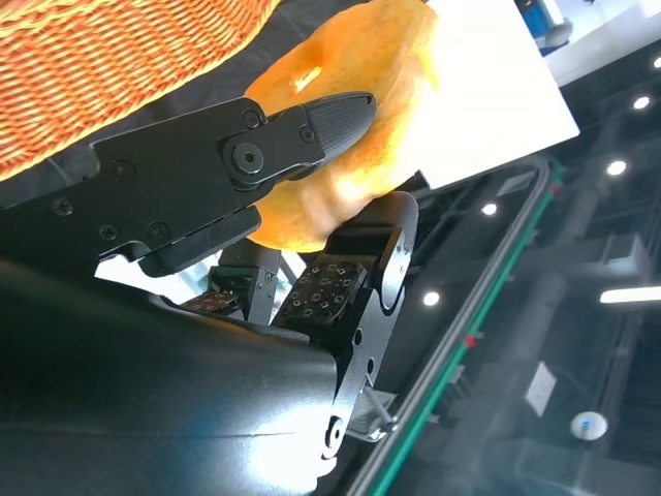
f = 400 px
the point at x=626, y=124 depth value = 127 in
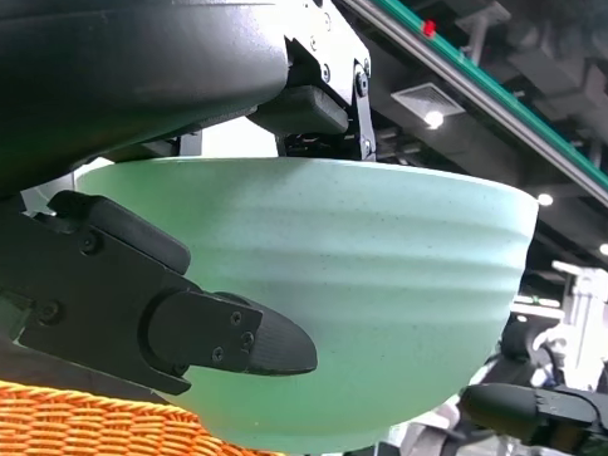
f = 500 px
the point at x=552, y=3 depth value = 148 in
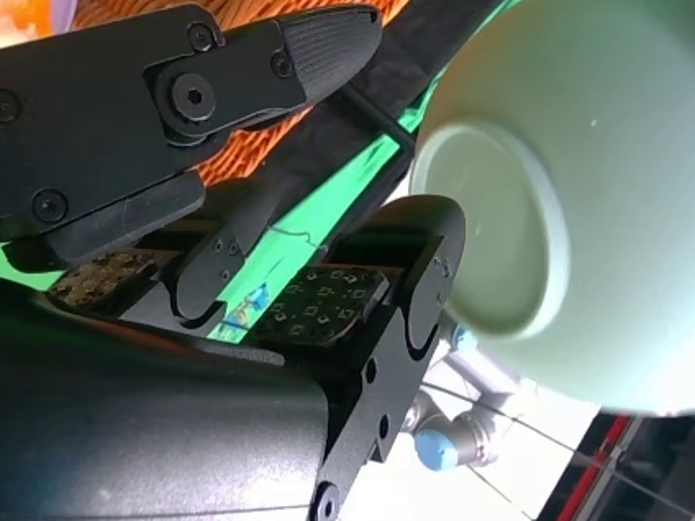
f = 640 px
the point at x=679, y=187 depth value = 9 in
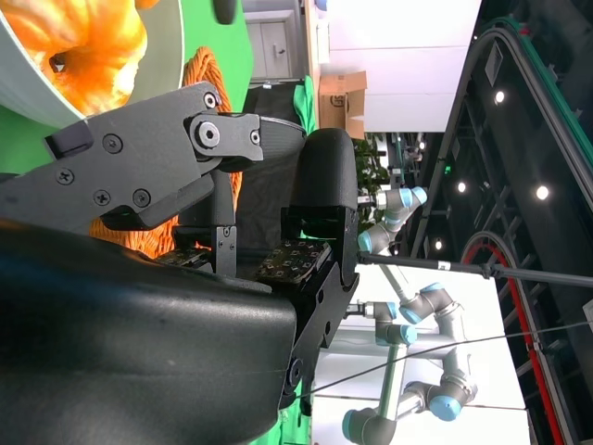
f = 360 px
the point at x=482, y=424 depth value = 53 in
